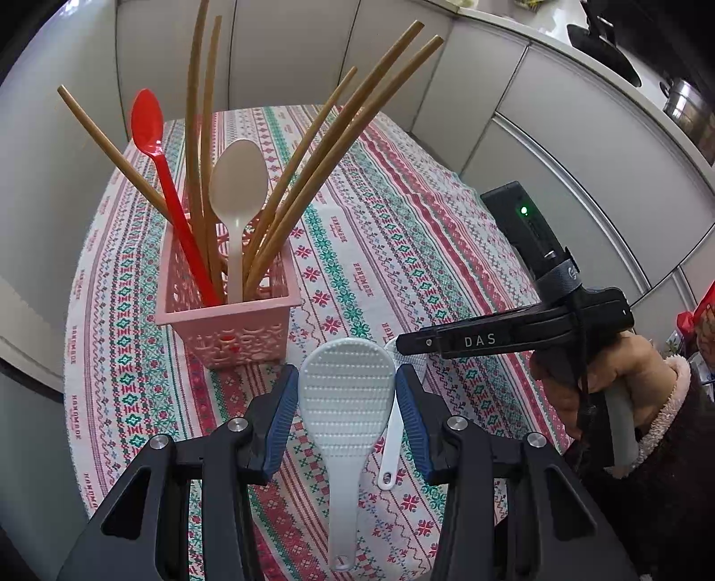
If you measured straight from the white rice paddle at pixel x=344, y=429 to the surface at x=574, y=381 with a ruler, what would you get?
(A) 0.438 m
(B) 0.254 m
(C) 0.085 m
(D) 0.147 m
D
How far is the white rice paddle at pixel x=344, y=429 from me, looking through this camera?
(A) 0.061 m
(B) 0.032 m
(C) 0.229 m
(D) 0.119 m
D
The surface at x=314, y=469 is how far from the camera?
(A) 0.264 m
(B) 0.558 m
(C) 0.384 m
(D) 0.181 m
D
distance from camera to the surface at x=238, y=105?
(A) 1.188 m
(B) 0.739 m
(C) 0.460 m
(D) 0.286 m
B
Check whether the distance from the camera to the surface at x=574, y=381 is below 0.3 m.
(A) No
(B) Yes
B
Depth check: which is nearer the camera, the surface at x=142, y=287 or the surface at x=197, y=284?
(A) the surface at x=142, y=287
(B) the surface at x=197, y=284
B
